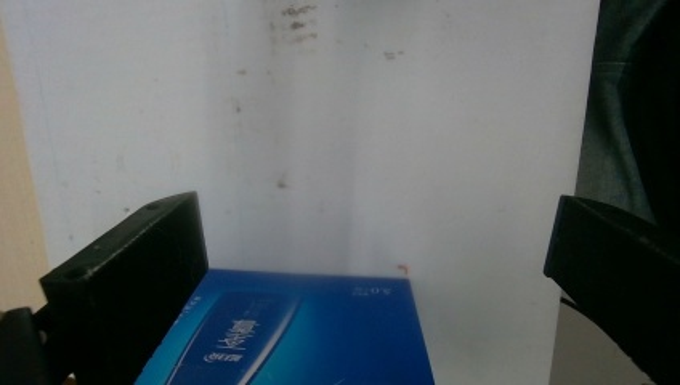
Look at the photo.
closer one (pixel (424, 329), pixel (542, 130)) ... pixel (542, 130)
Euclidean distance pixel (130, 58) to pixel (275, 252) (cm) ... 21.5
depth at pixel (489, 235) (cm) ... 31.3
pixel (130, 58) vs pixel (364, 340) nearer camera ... pixel (364, 340)
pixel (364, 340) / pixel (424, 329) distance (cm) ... 12.9
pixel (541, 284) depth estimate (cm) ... 31.9
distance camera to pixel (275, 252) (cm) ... 33.1
